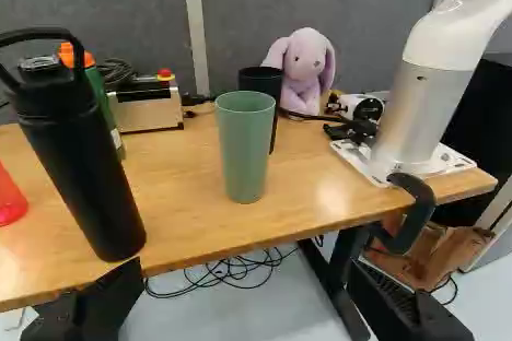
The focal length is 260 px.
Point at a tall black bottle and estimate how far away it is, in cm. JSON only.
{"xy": [59, 115], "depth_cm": 21.9}
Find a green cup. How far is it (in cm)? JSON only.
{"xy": [252, 120], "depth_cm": 34.9}
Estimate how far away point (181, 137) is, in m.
0.645
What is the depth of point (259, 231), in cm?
40.7
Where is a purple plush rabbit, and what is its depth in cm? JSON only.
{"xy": [303, 55], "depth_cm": 63.3}
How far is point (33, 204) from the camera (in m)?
0.445
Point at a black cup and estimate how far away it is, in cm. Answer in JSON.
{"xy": [254, 79], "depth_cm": 46.6}
